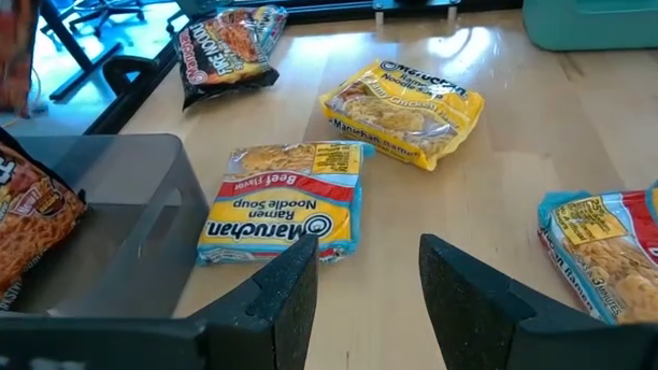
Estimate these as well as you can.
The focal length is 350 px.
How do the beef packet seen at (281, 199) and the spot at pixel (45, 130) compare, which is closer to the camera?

the beef packet seen at (281, 199)

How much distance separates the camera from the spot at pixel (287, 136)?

38.3 centimetres

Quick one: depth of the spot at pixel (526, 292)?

6.7 centimetres

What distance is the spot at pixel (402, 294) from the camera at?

24.5 centimetres

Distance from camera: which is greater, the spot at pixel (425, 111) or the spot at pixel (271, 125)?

the spot at pixel (271, 125)

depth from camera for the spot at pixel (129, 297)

21.6 centimetres

